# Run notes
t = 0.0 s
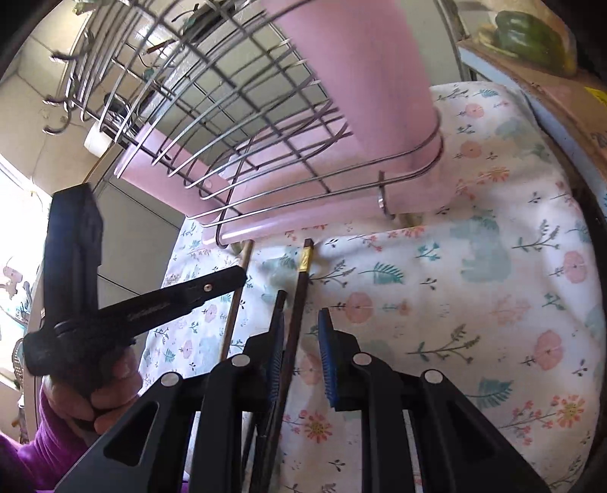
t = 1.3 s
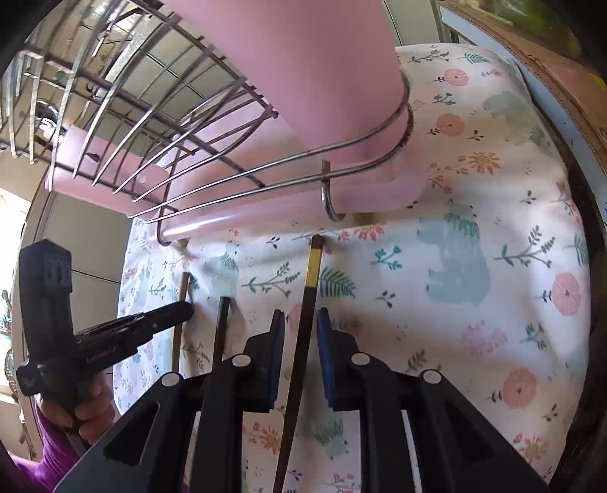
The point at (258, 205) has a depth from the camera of 5.4 in.
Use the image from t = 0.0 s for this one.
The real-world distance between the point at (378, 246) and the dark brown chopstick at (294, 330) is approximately 3.5 in.
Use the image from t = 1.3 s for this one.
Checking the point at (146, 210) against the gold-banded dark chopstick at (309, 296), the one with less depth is the gold-banded dark chopstick at (309, 296).
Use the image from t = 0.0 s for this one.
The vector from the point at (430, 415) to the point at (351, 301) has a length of 4.3 in.
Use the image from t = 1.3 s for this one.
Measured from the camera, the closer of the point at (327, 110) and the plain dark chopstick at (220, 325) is the point at (327, 110).
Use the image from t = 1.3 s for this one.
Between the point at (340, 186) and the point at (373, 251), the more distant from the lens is the point at (373, 251).
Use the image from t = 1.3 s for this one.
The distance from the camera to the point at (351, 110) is 2.7 in.
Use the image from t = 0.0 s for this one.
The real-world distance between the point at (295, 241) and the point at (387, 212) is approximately 3.8 in.
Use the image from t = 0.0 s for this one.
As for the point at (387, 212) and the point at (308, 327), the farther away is the point at (308, 327).
